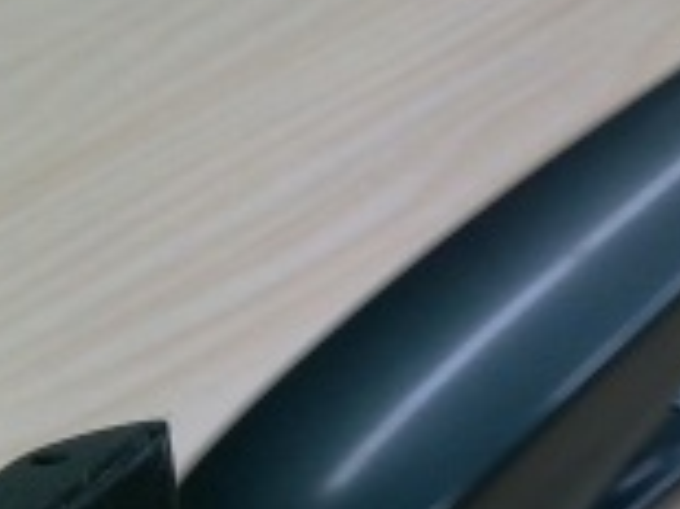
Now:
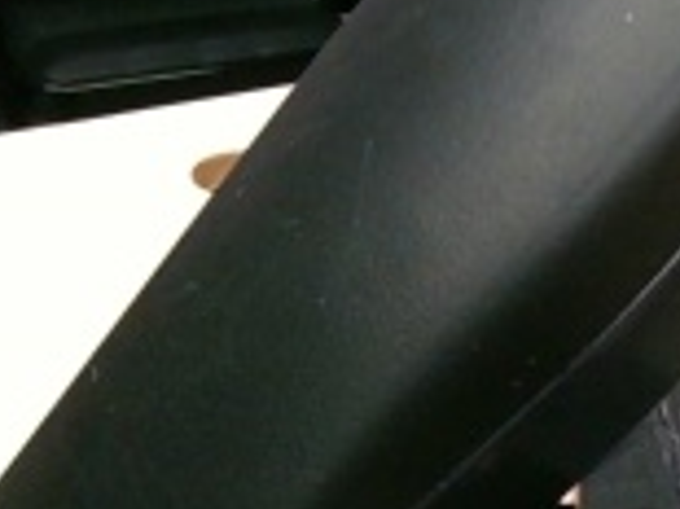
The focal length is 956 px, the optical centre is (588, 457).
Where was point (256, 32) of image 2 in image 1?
out of view
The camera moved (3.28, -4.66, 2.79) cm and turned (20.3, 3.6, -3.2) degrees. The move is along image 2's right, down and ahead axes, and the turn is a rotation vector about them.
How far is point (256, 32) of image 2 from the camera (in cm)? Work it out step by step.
Match in image 1: out of view, so can't triangulate
Depth ≈ 110.7 cm
